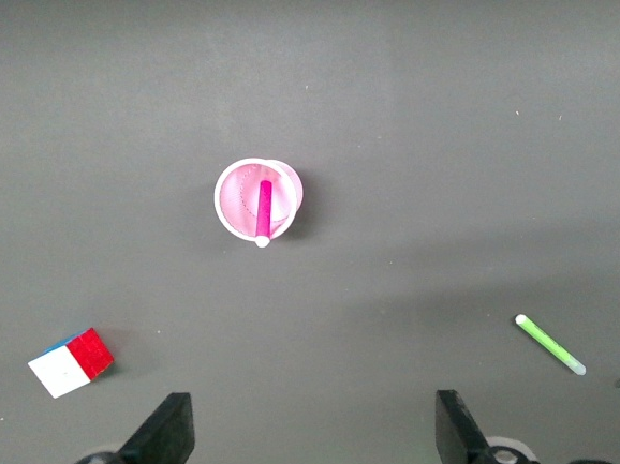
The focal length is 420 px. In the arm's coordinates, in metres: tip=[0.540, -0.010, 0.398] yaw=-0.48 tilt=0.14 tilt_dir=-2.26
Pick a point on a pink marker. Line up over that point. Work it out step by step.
Pink marker: pixel (264, 220)
Spot straight below the gripper: (343, 240)
Offset right in the image ≈ -0.083 m
Offset up in the image ≈ 0.041 m
Image right, in the arm's axes = (cos(yaw), sin(yaw)) = (cos(-0.48), sin(-0.48)) = (0.887, -0.462)
Image up, in the arm's axes = (-sin(yaw), cos(yaw)) = (0.462, 0.887)
Move = offset right × image right + offset up × image up = -0.083 × (0.887, -0.462) + 0.041 × (0.462, 0.887) = (-0.055, 0.075) m
Goal = tip + move = (0.540, -0.010) + (-0.055, 0.075) = (0.485, 0.065) m
Distance to move = √((-0.055)² + 0.075²) = 0.093 m
Lined up before the move (within 0.02 m)? 0.093 ≥ 0.02, so no
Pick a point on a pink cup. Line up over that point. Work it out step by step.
Pink cup: pixel (245, 203)
Spot straight below the gripper: (343, 240)
Offset right in the image ≈ -0.125 m
Offset up in the image ≈ 0.054 m
Image right, in the arm's axes = (cos(yaw), sin(yaw)) = (cos(-0.48), sin(-0.48)) = (0.887, -0.462)
Image up, in the arm's axes = (-sin(yaw), cos(yaw)) = (0.462, 0.887)
Move = offset right × image right + offset up × image up = -0.125 × (0.887, -0.462) + 0.054 × (0.462, 0.887) = (-0.086, 0.106) m
Goal = tip + move = (0.540, -0.010) + (-0.086, 0.106) = (0.454, 0.096) m
Distance to move = √((-0.086)² + 0.106²) = 0.136 m
Lined up before the move (within 0.02 m)? 0.136 ≥ 0.02, so no
